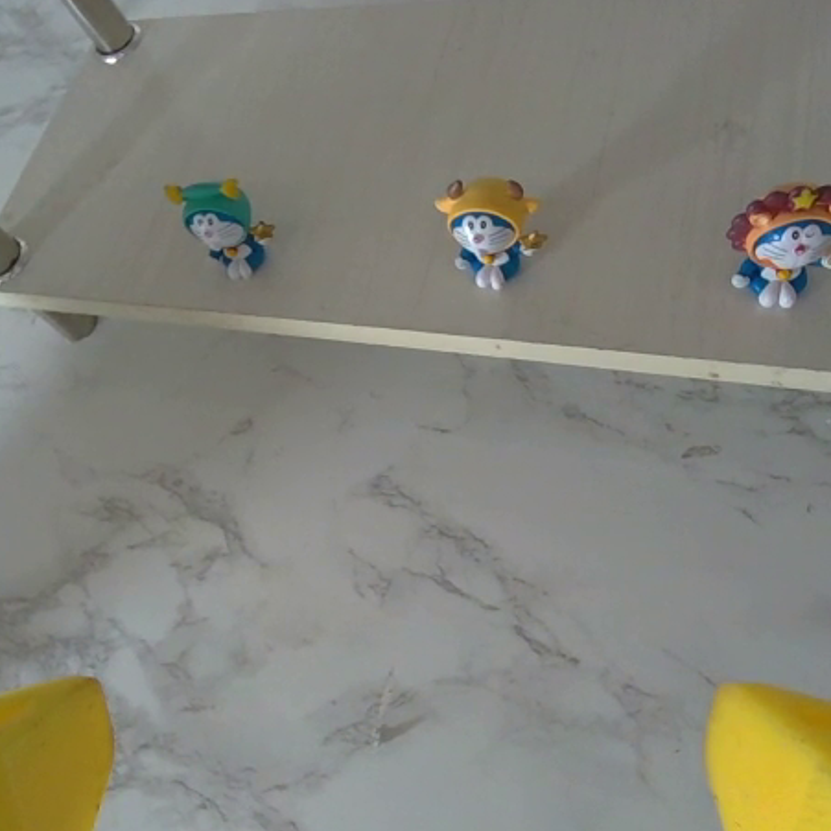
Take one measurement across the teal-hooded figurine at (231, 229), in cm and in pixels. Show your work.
Actual span ≈ 4.5 cm
Edge pixels: (195, 184), (259, 264)
Span in the image = √((259 - 195)² + (264 - 184)²) = 102 px
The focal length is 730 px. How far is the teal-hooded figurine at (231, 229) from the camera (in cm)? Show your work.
Depth = focal length × actual span / span in the image = 730 × 4.5 / 102 = 32.2 cm
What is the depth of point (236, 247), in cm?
32.7
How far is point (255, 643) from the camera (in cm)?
33.4
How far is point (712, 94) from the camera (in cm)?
31.1
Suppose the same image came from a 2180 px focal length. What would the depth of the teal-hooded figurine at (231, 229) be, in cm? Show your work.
Depth = focal length × actual span / span in the image = 2180 × 4.5 / 102 = 96.2 cm
